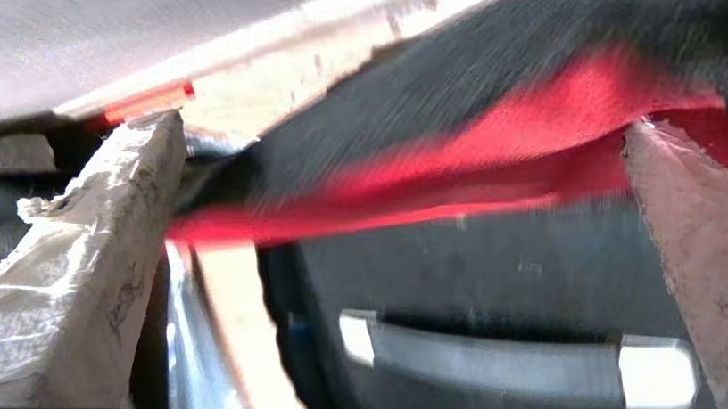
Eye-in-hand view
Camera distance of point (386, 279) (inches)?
12 in

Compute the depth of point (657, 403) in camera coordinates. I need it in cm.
24 cm

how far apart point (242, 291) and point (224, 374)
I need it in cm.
13 cm

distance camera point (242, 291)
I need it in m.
0.68 m

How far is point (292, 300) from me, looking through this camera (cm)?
36 cm

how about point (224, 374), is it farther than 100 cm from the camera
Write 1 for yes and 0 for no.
0

